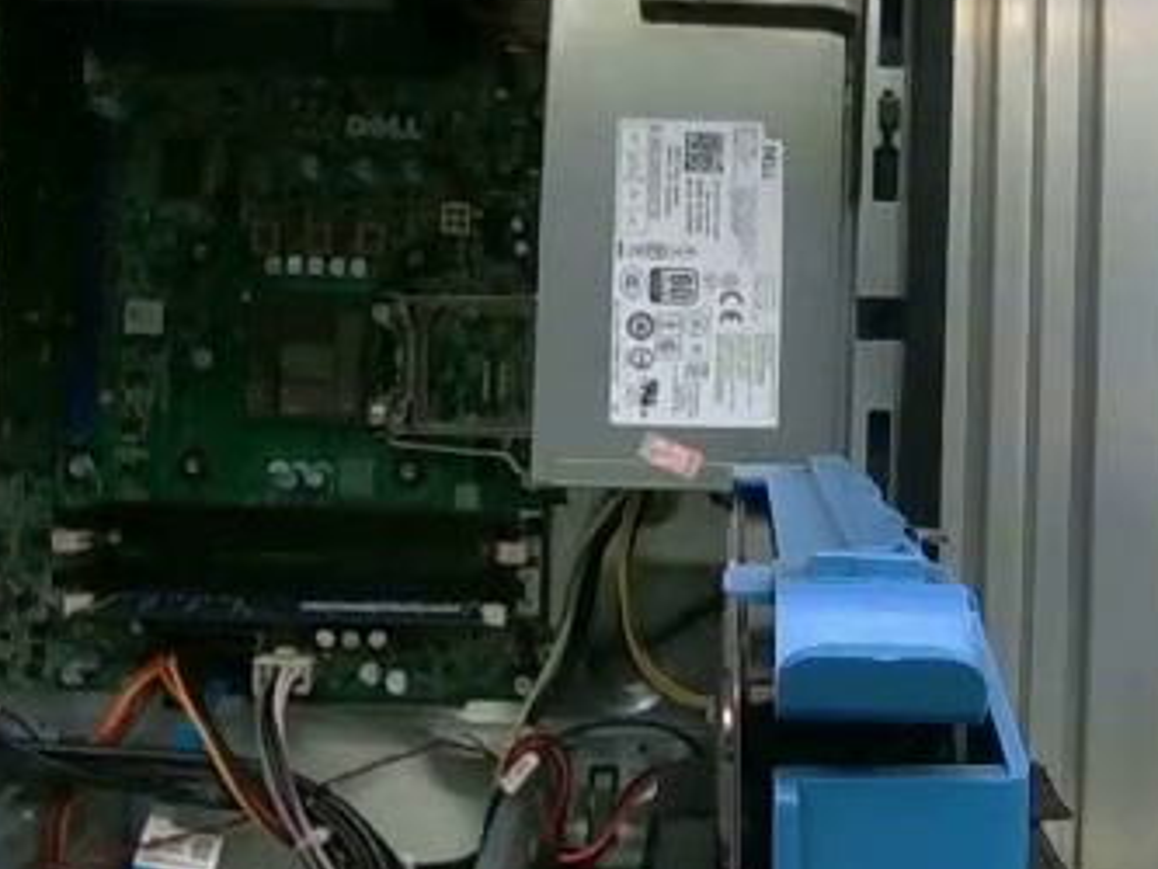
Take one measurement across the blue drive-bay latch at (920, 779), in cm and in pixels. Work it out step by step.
Real size ≈ 2.1 cm
Opposite edges: (774, 793), (1027, 770)
Size in pixels = √((1027 − 774)² + (793 − 770)²) = 254 px
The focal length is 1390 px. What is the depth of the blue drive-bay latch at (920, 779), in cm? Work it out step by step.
Depth = focal length × real size ÷ size in pixels = 1390 × 2.1 ÷ 254 = 11.5 cm
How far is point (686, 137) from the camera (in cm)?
35.2
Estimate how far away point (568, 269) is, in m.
0.349
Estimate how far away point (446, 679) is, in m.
0.484
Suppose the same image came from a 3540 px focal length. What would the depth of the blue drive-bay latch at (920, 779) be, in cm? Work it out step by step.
Depth = focal length × real size ÷ size in pixels = 3540 × 2.1 ÷ 254 = 29.3 cm
